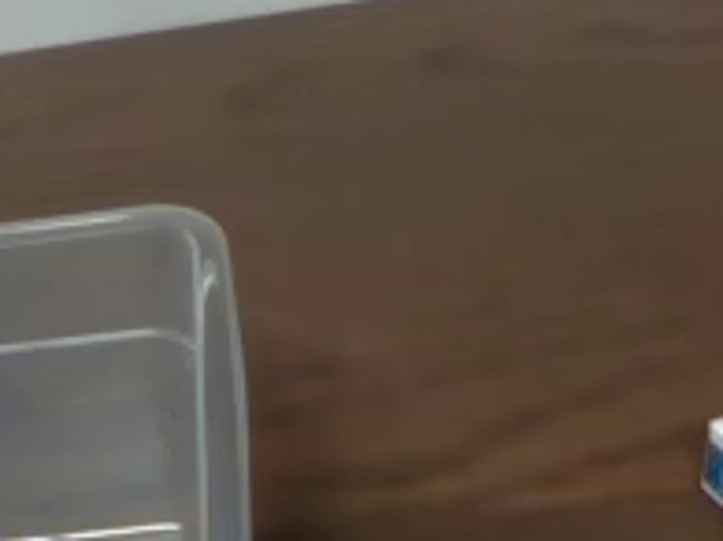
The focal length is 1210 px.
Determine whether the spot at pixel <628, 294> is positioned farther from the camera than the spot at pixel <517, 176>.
No
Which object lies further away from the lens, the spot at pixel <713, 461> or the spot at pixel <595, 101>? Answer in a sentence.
The spot at pixel <595, 101> is more distant.
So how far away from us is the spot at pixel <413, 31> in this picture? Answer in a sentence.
It's 56.9cm away.
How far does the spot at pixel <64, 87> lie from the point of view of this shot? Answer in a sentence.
The depth is 55.7cm.
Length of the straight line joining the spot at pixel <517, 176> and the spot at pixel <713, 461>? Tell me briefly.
approx 16.2cm
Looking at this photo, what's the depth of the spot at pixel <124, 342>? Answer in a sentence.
It's about 29.8cm away.
